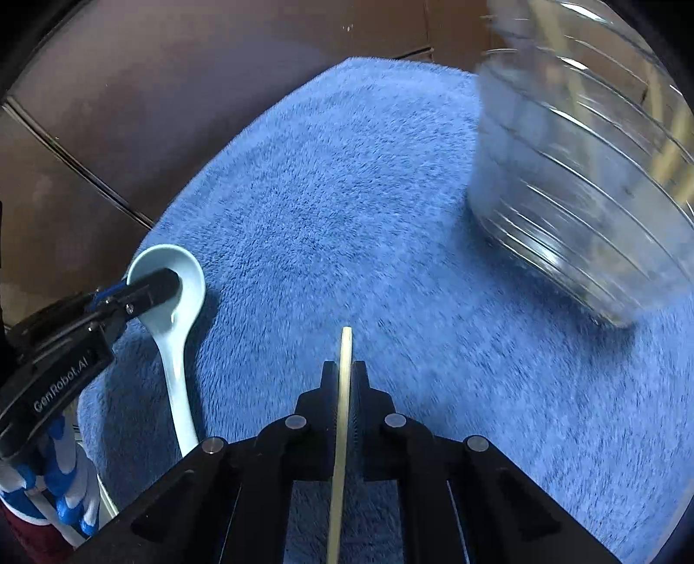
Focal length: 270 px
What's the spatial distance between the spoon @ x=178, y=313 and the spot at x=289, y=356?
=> Around 2.9 inches.
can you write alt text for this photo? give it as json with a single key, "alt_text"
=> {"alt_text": "two black grippers over a fuzzy blue cloth, one at a thin pale stick and the other at a pale spoon, with a clear ringed container nearby"}
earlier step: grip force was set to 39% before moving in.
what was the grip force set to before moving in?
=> the grip force was set to 39%.
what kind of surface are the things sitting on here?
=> they're on a fuzzy blue cloth or mat laid over something brown.
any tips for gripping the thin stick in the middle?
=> squeeze lightly so it doesn't snap
